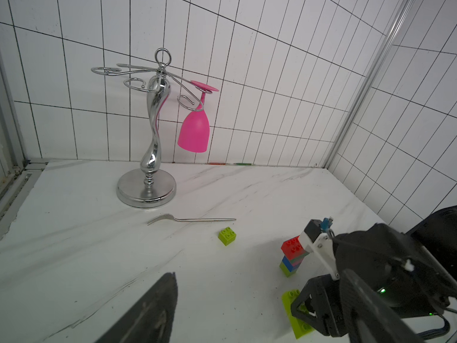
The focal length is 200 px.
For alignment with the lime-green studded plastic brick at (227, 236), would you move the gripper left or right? left
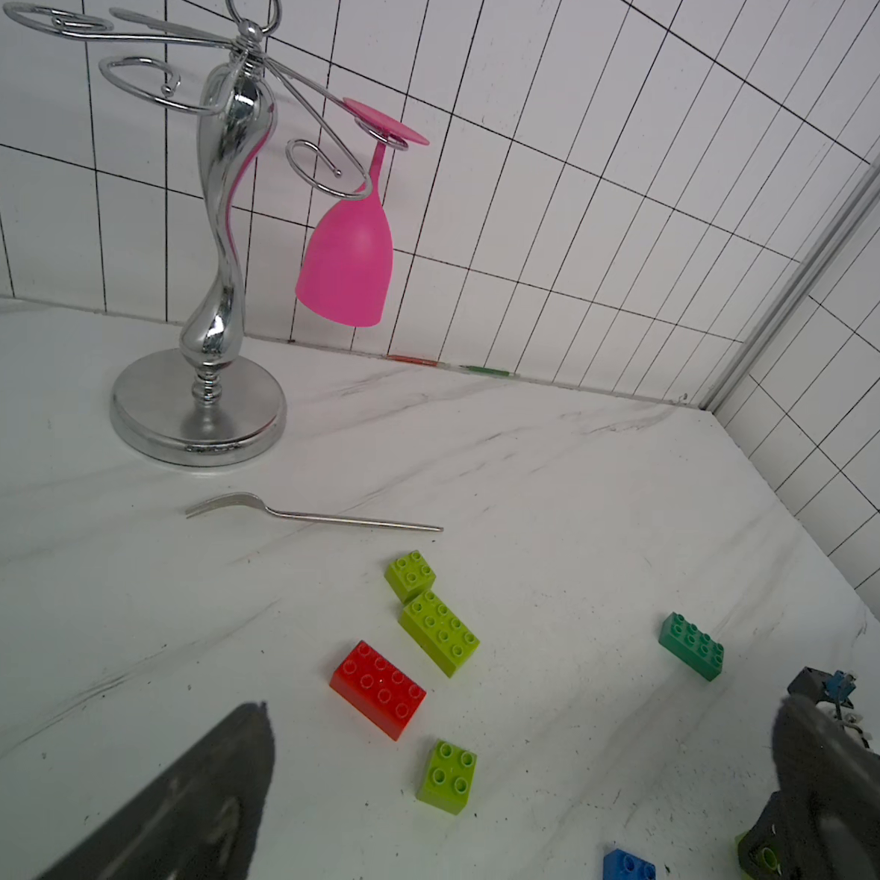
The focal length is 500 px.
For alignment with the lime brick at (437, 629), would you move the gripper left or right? left
